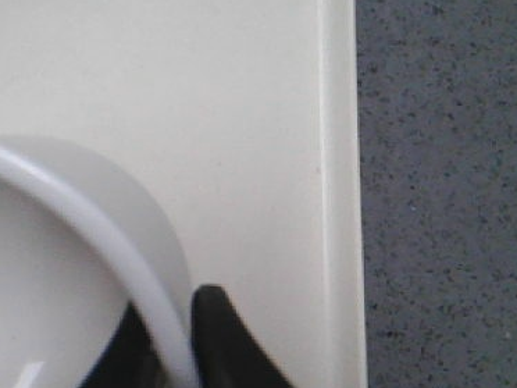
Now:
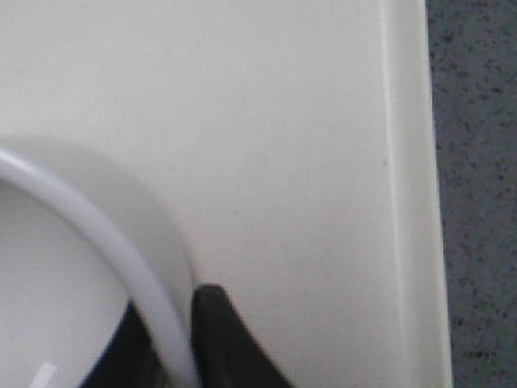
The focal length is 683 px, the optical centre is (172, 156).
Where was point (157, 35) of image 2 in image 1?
[132, 54]
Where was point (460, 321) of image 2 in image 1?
[375, 306]
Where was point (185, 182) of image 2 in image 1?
[151, 180]
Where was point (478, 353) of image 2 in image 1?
[389, 333]
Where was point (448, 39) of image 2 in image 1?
[373, 70]
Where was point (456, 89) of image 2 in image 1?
[379, 112]
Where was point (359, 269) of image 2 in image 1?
[293, 259]
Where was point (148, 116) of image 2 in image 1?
[121, 122]
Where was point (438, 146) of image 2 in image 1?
[362, 159]
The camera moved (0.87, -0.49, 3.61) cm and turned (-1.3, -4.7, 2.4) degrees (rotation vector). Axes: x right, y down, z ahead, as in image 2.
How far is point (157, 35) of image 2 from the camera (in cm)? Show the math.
In image 1: (132, 54)
Lens distortion: small
Corrected for the turn = (132, 54) rotated by (1.3, 4.7, -2.4) degrees = (183, 39)
Disparity in x = 183 − 157 = 26 px
Pixels from centre = 183 − 172 = 11 px
Depth = (focal length × move right − pixels from centre × move ahead) ÷ disparity = (683 × 0.87 − 11 × 3.61) ÷ 26 = (594.21 − 39.71) ÷ 26 = 554.5 ÷ 26 = 21.3 cm
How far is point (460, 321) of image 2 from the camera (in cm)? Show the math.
In image 1: (375, 306)
Lens distortion: small
Corrected for the turn = (375, 306) rotated by (1.3, 4.7, -2.4) degrees = (443, 284)
Disparity in y = 284 − 321 = -37 px
Pixels from centre = 284 − 156 = 128 px
Depth = (focal length × move down − pixels from centre × move ahead) ÷ disparity = (683 × (-0.49) − 128 × 3.61) ÷ (-37) = (-334.67 − 462.08) ÷ (-37) = -796.75 ÷ (-37) = 21.5 cm
